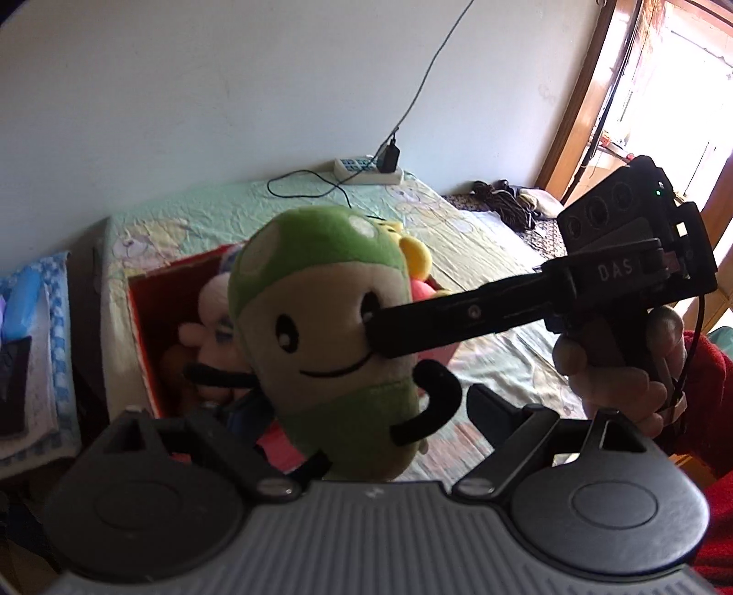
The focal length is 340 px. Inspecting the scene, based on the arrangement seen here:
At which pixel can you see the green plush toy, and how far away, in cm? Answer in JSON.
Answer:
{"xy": [330, 330], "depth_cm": 12.2}

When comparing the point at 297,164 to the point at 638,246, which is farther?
the point at 297,164

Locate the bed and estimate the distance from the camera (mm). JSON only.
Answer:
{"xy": [480, 238], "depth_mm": 732}

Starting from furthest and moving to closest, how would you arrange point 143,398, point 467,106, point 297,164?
1. point 467,106
2. point 297,164
3. point 143,398

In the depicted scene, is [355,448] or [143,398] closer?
[355,448]

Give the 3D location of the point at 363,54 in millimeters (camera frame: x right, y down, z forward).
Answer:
(-31, -581, 639)

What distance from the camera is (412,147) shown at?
3.080ft

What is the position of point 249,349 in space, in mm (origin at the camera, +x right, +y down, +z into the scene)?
(-51, 18, 129)

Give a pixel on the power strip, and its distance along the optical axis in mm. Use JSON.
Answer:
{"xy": [367, 170], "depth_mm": 800}

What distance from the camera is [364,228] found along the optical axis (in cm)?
13.4

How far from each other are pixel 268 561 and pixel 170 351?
329mm

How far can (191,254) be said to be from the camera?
49.9 cm

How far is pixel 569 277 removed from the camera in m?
0.106

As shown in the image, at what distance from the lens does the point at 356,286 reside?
125 mm

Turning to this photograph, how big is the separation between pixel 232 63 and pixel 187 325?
21.38 inches

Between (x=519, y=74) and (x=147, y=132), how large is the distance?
3.824 ft

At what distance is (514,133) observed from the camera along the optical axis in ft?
3.791

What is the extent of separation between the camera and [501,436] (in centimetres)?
10.9

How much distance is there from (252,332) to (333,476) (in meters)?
0.067

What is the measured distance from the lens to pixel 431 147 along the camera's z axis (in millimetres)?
978
